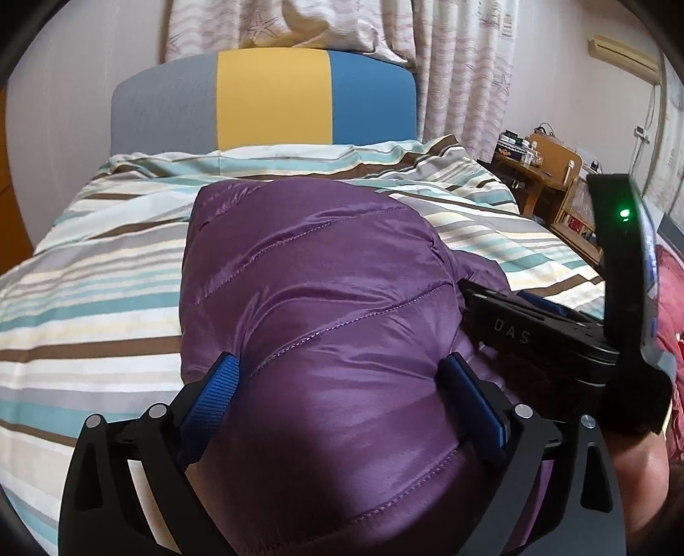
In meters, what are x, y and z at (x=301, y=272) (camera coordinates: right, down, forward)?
(-0.019, -0.006, 0.119)

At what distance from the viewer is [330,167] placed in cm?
77.6

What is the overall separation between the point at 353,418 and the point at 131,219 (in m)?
0.464

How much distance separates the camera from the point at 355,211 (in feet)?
0.484

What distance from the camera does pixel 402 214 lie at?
0.516 ft

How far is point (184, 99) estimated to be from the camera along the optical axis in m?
0.544

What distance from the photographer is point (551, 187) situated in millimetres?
1210

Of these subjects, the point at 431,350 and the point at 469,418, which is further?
the point at 431,350

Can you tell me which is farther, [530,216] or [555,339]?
[530,216]

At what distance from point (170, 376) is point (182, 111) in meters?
0.813

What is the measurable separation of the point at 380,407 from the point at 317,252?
0.251ft

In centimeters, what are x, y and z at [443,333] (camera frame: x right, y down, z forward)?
(5.0, 2.3, 12.3)

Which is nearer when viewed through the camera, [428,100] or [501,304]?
[501,304]

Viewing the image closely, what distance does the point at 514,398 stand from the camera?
0.400ft

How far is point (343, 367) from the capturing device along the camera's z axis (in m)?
0.094

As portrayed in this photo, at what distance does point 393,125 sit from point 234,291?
1.000m

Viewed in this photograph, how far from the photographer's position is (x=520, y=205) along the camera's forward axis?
4.039ft

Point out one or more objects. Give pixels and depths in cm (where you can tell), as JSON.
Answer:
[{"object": "purple quilted puffer jacket", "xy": [324, 308], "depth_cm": 10.9}, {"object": "striped duvet", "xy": [86, 291]}]
